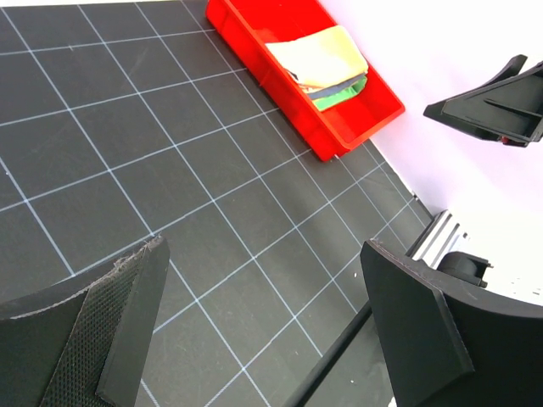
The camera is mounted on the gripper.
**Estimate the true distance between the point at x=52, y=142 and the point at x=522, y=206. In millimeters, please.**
I'd say 898 millimeters.

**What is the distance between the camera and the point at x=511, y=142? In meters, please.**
That's 0.358 meters.

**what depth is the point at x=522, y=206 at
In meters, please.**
0.728 meters, roughly.

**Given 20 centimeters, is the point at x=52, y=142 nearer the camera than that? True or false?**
false

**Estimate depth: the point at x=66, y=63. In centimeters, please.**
49.8 centimeters from the camera.

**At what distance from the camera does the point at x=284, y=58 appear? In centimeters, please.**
Estimated at 64.2 centimeters.

